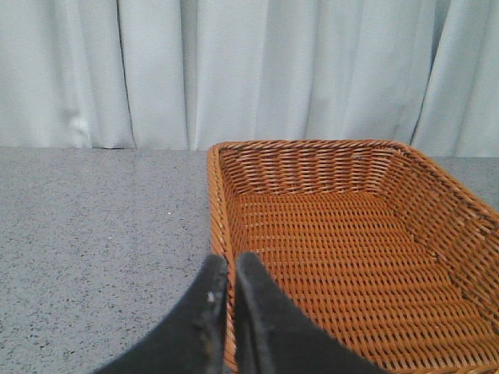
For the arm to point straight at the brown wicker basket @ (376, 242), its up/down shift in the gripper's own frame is 4.8in down.
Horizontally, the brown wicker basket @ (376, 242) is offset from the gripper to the right.
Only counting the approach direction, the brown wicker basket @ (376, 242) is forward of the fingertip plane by 10.2in.
